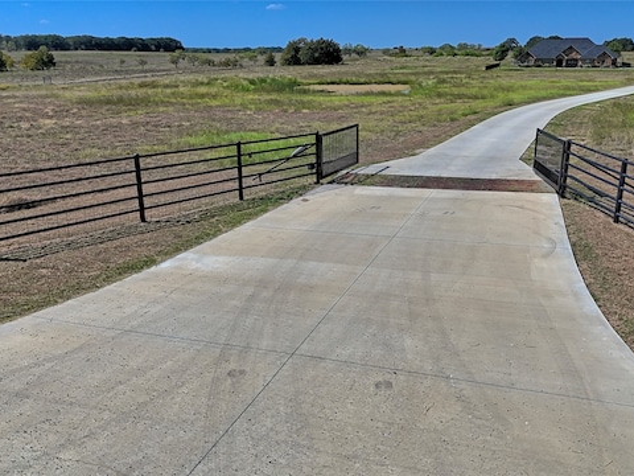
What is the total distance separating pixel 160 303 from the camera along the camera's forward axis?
21.1 feet

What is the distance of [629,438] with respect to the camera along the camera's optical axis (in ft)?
13.3

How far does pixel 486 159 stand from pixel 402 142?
5033 millimetres

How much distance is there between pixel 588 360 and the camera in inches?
202

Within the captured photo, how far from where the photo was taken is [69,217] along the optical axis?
11809 mm

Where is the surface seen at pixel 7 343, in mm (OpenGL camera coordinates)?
(-2925, -991, -5493)

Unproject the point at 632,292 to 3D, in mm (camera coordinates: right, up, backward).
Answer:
(3631, -632, -6723)

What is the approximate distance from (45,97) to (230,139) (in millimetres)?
36157

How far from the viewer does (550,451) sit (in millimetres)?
3904

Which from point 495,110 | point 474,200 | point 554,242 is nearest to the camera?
point 554,242

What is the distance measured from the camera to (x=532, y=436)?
4.05 metres

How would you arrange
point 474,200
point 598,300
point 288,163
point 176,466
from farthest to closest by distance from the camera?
point 288,163
point 474,200
point 598,300
point 176,466

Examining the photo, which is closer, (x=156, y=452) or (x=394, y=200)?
(x=156, y=452)

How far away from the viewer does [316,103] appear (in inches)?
1576

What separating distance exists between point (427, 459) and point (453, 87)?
52.4m

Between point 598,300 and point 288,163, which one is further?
point 288,163

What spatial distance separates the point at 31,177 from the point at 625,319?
50.4ft

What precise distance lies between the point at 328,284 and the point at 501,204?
5503 mm

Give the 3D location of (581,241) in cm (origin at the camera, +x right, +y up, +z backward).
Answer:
(399, -5, -878)

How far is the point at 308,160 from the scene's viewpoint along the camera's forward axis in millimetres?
17562

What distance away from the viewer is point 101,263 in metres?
7.88

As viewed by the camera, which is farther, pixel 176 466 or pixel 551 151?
pixel 551 151

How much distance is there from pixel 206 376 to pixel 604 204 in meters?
9.33
